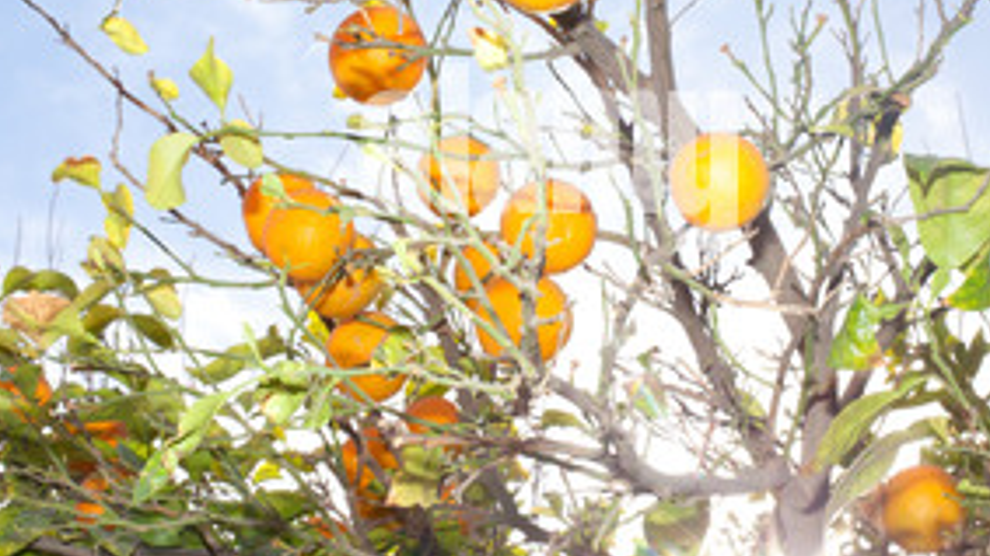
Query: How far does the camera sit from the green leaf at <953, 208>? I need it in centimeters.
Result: 114 cm
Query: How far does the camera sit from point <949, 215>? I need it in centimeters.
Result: 114 cm
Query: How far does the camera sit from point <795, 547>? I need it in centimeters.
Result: 121 cm
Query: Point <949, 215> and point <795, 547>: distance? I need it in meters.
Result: 0.24 m
